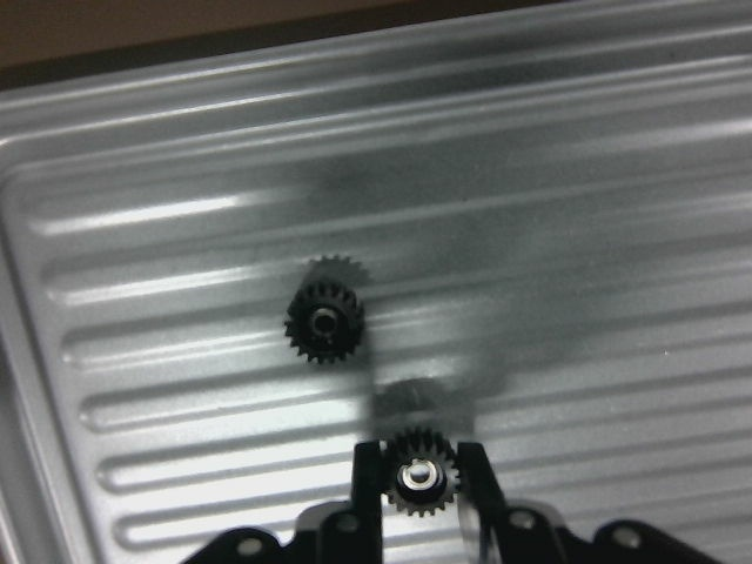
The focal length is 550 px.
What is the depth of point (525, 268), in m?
0.154
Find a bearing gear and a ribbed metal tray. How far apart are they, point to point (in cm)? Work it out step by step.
Bearing gear: pixel (424, 475), depth ≈ 14.7 cm
Ribbed metal tray: pixel (531, 175), depth ≈ 14.9 cm
Offset in the image plane ≈ 8.6 cm
Depth offset = 14.9 - 14.7 = 0.2 cm
Straight-line distance = √(offset in the image plane² + depth offset²) = √(8.6² + 0.2²) = 8.6 cm
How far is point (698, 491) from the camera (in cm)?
16.9
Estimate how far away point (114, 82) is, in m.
0.140
